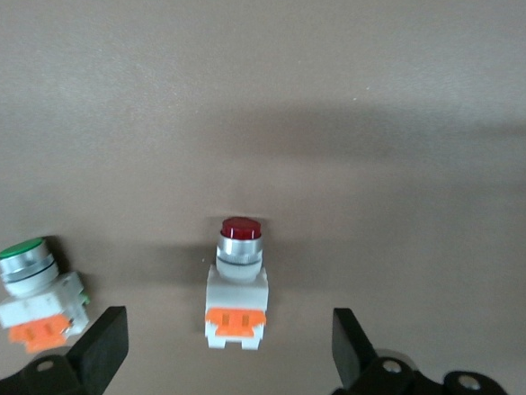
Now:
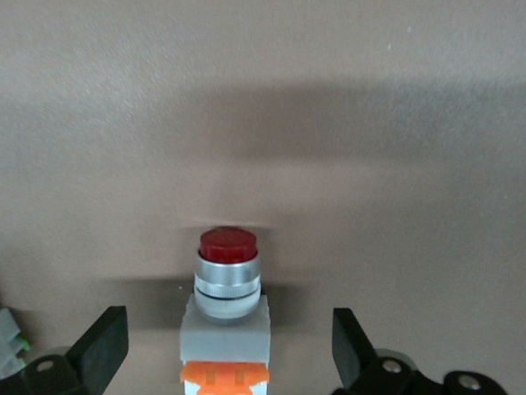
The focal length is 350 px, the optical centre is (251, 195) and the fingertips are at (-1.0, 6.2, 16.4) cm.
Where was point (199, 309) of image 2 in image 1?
[218, 270]
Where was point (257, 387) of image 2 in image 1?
[257, 328]
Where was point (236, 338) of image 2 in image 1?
[244, 292]
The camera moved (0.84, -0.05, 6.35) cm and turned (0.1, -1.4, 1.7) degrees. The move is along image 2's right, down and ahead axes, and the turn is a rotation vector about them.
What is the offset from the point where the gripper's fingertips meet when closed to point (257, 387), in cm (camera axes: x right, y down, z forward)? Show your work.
In image 1: (257, 328)
Lens distortion: small
With the camera's turn undone = (257, 328) rotated by (-0.1, 1.4, -1.7) degrees = (270, 328)
Shift in y = 328 - 387 = -59 px
Pixels from centre = 328 - 195 = 133 px
Depth = (focal length · move down - pixels from centre · move ahead) / shift = (350 · (-0.05) - 133 · 6.35) / (-59) = (-17.5 - 844.55) / (-59) = -862.05 / (-59) = 14.6 cm
Right of the camera = (x - centre x) · depth / focal length = (257 - 251) · 14.6 / 350 = 0.3 cm
Down from the camera = (y - centre y) · depth / focal length = (387 - 195) · 14.6 / 350 = 8.0 cm
Offset = (right, down, depth) - fingertips = (0.3, 8.0, 14.6) - (-1.0, 6.2, 16.4) = (1.3, 1.8, -1.8) cm
If I closed now, would that point be between the fingertips? maybe
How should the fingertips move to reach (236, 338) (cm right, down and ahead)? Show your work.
In image 1: (244, 292)
Lens distortion: small
With the camera's turn undone = (244, 292) rotated by (-0.1, 1.4, -1.7) degrees = (255, 293)
Shift in y = 293 - 338 = -45 px
Pixels from centre = 293 - 195 = 98 px
Depth = (focal length · move down - pixels from centre · move ahead) / shift = (350 · (-0.05) - 98 · 6.35) / (-45) = (-17.5 - 622.3) / (-45) = -639.8 / (-45) = 14.2 cm
Right of the camera = (x - centre x) · depth / focal length = (236 - 251) · 14.2 / 350 = -0.6 cm
Down from the camera = (y - centre y) · depth / focal length = (338 - 195) · 14.2 / 350 = 5.8 cm
Offset = (right, down, depth) - fingertips = (-0.6, 5.8, 14.2) - (-1.0, 6.2, 16.4) = (0.4, -0.4, -2.2) cm
If I closed now, would that point be between the fingertips? yes
